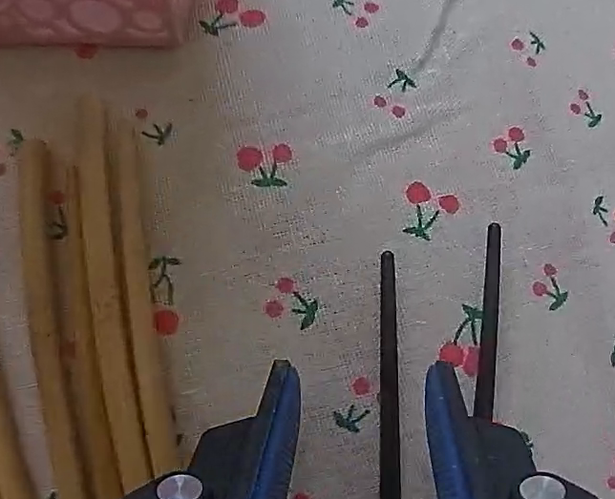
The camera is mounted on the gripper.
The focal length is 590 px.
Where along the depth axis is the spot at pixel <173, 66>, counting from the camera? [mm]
149mm
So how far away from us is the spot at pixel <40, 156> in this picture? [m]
0.137m
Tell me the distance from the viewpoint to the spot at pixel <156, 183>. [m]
0.143m
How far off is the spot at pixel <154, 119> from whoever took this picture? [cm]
14.6cm
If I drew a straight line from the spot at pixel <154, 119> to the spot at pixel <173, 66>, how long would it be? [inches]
0.6in
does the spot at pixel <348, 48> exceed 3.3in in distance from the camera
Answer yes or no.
yes
